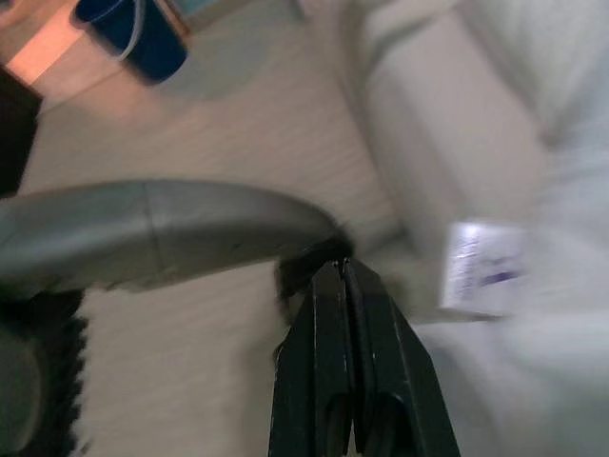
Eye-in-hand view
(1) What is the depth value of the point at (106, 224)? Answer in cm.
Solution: 31.0 centimeters
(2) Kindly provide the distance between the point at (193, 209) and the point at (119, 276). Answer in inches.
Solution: 3.5 inches
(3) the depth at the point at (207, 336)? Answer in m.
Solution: 0.844 meters
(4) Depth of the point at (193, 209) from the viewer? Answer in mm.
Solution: 346 millimeters
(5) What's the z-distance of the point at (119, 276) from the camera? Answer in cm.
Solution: 34.3 centimeters
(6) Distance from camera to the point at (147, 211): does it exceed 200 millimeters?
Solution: yes
